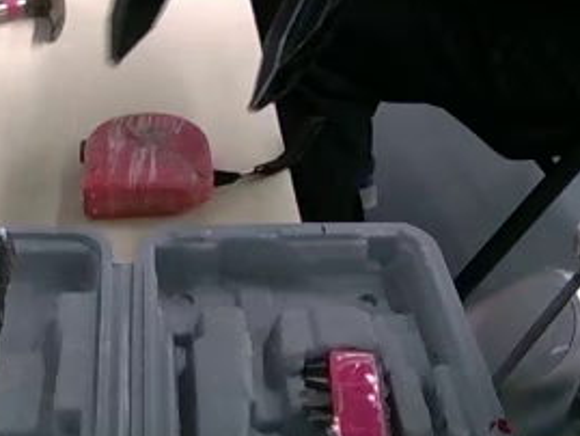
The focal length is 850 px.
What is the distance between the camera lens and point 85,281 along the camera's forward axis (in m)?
0.310

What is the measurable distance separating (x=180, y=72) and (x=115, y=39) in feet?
0.259

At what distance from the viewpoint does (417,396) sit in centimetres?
28.4

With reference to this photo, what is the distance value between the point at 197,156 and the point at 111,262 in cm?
8.0

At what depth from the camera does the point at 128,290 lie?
304 millimetres

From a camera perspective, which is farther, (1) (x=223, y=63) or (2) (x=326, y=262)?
(1) (x=223, y=63)

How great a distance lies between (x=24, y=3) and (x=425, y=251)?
285 millimetres

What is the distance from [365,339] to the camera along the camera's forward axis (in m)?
0.301

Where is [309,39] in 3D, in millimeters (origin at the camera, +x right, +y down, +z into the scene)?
(8, -71, 341)

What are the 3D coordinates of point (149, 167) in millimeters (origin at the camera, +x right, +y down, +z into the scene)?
(-60, -22, 364)

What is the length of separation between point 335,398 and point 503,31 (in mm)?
703

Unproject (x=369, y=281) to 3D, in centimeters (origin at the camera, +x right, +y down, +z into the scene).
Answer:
(3.1, 2.4, 33.2)

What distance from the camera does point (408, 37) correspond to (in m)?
0.905

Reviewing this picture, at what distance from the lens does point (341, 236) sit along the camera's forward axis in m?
0.335

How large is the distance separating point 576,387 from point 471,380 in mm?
154

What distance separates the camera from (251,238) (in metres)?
0.329

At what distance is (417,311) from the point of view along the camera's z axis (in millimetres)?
316

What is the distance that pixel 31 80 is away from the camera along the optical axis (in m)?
0.427

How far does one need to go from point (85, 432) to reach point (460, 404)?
0.119 m

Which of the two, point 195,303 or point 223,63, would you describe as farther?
point 223,63
